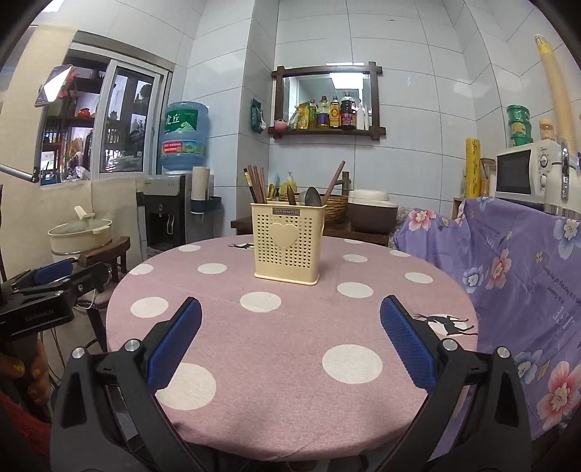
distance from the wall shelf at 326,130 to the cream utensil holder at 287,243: 1.089 m
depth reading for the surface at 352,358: 0.229 m
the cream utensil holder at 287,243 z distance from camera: 0.429 m
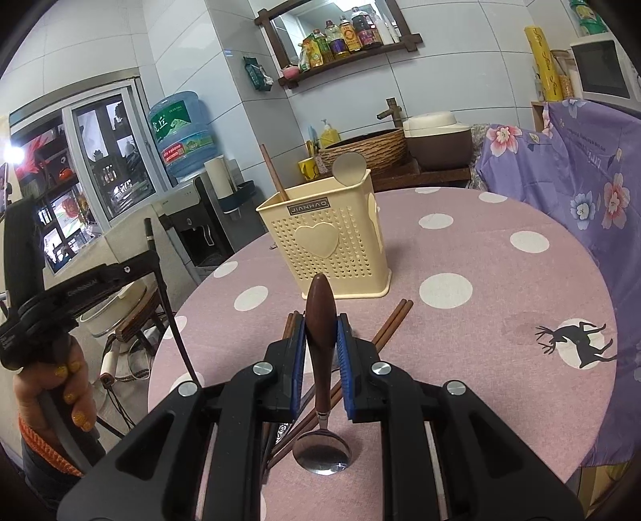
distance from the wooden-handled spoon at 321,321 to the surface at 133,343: 0.760 m
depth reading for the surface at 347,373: 0.076 m
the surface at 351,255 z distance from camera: 0.302 m
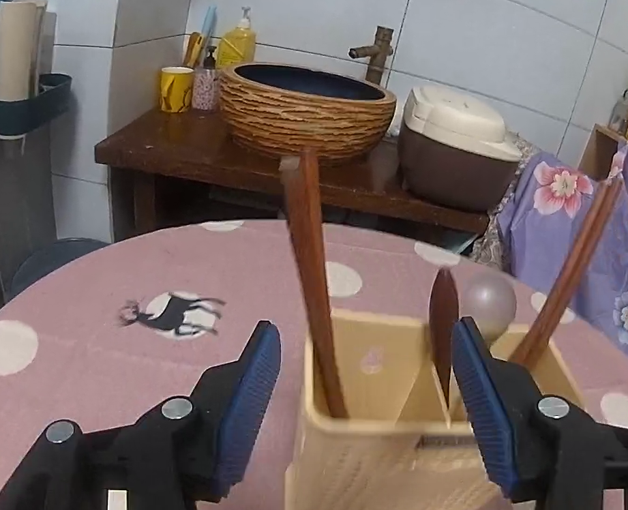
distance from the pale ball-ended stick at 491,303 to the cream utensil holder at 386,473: 0.108 m
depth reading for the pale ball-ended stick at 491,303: 0.216 m
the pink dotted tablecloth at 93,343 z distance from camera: 0.347 m
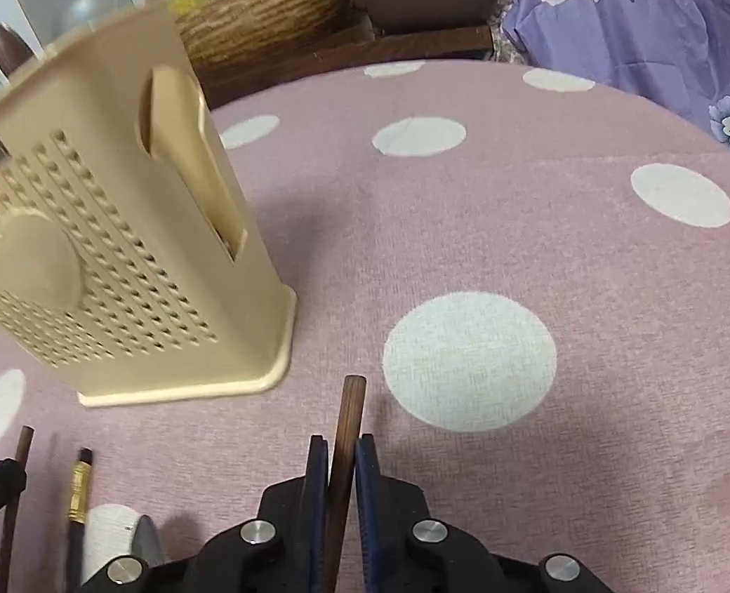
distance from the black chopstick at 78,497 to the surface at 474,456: 0.179 m
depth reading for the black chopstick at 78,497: 0.156 m
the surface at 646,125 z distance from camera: 0.268 m
